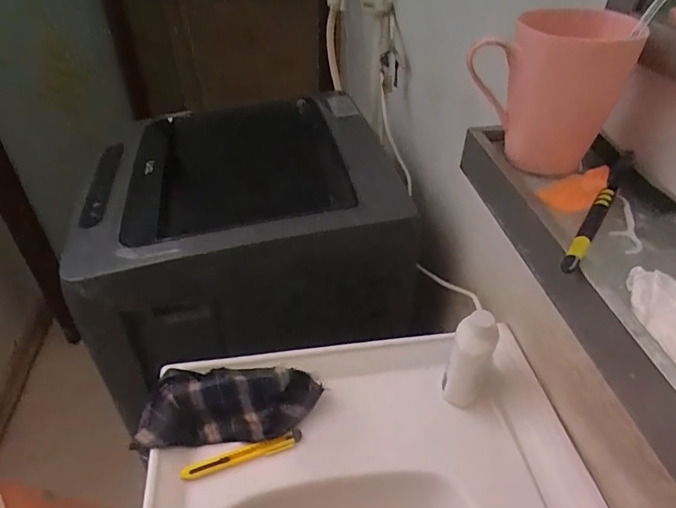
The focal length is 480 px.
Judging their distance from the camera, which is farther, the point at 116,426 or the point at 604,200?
the point at 116,426

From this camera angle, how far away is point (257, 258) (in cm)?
74.1

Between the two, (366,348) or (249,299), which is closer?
(366,348)

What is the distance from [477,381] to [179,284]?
456mm

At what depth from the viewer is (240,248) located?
721 mm

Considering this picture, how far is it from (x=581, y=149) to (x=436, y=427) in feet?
1.247

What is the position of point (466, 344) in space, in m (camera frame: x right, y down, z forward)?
(0.149, 0.105, 0.552)

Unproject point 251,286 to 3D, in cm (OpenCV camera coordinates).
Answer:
(-13.9, 5.3, 76.6)

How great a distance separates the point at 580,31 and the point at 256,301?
23.02 inches

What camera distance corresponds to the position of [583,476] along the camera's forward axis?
0.602 meters

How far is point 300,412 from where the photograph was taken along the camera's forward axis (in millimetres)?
577

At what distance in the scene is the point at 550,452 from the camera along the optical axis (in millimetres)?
614

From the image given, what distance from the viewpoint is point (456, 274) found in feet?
2.627

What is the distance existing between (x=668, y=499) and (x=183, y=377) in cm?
51.0

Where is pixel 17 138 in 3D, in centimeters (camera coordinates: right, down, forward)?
(-41.5, -14.9, 61.7)

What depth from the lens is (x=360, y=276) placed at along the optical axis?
82.3 cm

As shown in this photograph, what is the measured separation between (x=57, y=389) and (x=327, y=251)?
0.466 m

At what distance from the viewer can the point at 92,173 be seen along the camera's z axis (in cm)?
65.7

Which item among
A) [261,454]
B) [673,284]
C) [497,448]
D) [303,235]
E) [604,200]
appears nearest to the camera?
[673,284]

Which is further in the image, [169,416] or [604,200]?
[169,416]

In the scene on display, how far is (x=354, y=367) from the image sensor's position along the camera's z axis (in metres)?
0.645

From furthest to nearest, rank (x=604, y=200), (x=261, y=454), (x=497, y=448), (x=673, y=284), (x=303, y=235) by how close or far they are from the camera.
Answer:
(x=303, y=235) > (x=497, y=448) > (x=261, y=454) > (x=604, y=200) > (x=673, y=284)

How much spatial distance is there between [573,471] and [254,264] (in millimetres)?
522
